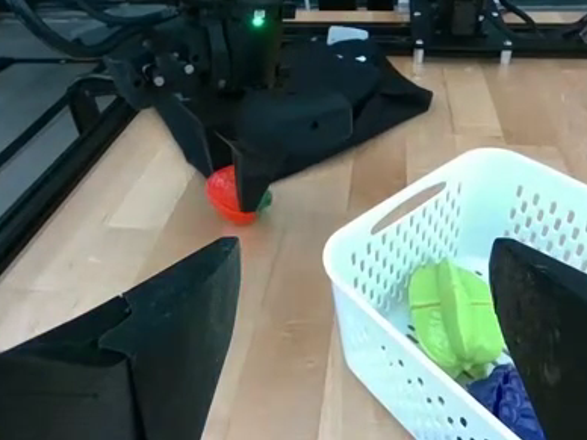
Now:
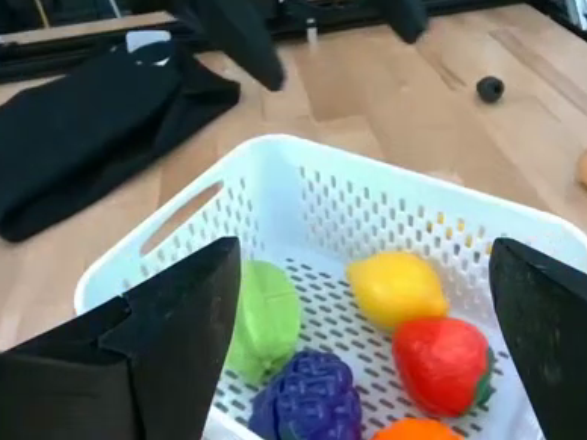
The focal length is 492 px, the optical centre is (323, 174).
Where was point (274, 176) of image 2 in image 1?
[488, 189]
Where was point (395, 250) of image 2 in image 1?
out of view
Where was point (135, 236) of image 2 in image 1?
[369, 216]
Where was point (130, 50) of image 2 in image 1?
[329, 43]
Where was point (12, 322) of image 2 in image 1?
hidden
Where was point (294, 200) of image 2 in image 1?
[501, 216]
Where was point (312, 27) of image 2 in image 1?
[507, 50]
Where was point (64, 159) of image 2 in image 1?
[272, 131]
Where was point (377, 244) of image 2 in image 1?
hidden
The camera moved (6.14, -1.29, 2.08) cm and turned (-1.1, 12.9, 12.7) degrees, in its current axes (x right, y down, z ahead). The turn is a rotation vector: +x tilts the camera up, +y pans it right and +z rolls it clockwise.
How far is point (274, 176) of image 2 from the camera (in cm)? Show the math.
Match in image 1: (488, 189)
Lens distortion: small
With the camera's turn undone = (488, 189) rotated by (1.1, -12.9, -12.7) degrees = (371, 156)
Parallax in x = 371 - 274 = 97 px
Pixels from centre = 371 - 323 = 48 px
Depth = (focal length * move right - pixels from centre * move ahead) / parallax = (492 * 6.14 - 48 * 2.08) / 97 = (3020.88 - 99.84) / 97 = 2921.04 / 97 = 30.1 cm
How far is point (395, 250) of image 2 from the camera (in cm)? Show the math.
Match in image 1: out of view, so can't triangulate
Depth ≈ 28.4 cm
